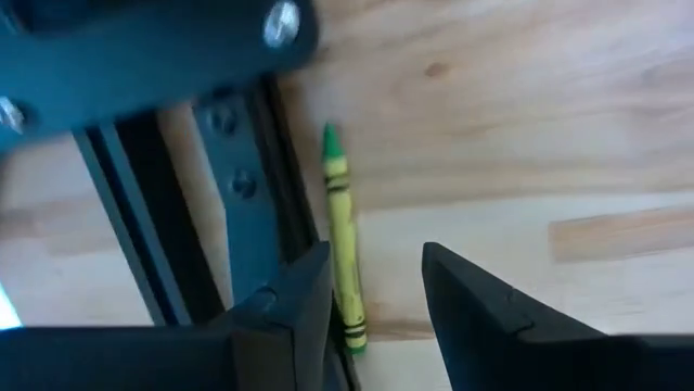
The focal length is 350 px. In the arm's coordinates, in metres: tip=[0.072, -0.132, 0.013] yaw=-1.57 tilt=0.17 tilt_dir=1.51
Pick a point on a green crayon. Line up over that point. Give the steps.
Green crayon: at (342, 235)
Spot straight below the gripper: (387, 229)
Offset right in the picture ≈ -0.016 m
Offset up in the picture ≈ -0.002 m
Picture right, in the arm's axes = (cos(yaw), sin(yaw)) = (cos(-1.57), sin(-1.57)) = (0.001, -1.000)
Picture up, in the arm's axes = (-sin(yaw), cos(yaw)) = (1.000, 0.001)
Move = offset right × picture right + offset up × picture up = -0.016 × (0.001, -1.000) + (-0.002) × (1.000, 0.001) = (-0.002, 0.016) m
Goal = tip + move = (0.072, -0.132) + (-0.002, 0.016) = (0.070, -0.116) m
Length of the move = √((-0.002)² + 0.016²) = 0.016 m
Lined up before the move (within 0.02 m)? 0.016 < 0.02, so yes
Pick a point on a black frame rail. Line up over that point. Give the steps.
Black frame rail: at (244, 206)
Spot straight below the gripper: (387, 229)
Offset right in the picture ≈ -0.043 m
Offset up in the picture ≈ 0.016 m
Picture right, in the arm's axes = (cos(yaw), sin(yaw)) = (cos(-1.57), sin(-1.57)) = (0.001, -1.000)
Picture up, in the arm's axes = (-sin(yaw), cos(yaw)) = (1.000, 0.001)
Move = offset right × picture right + offset up × picture up = -0.043 × (0.001, -1.000) + 0.016 × (1.000, 0.001) = (0.016, 0.043) m
Goal = tip + move = (0.072, -0.132) + (0.016, 0.043) = (0.088, -0.089) m
Length of the move = √(0.016² + 0.043²) = 0.046 m
Lined up before the move (within 0.02 m)? 0.046 ≥ 0.02, so no
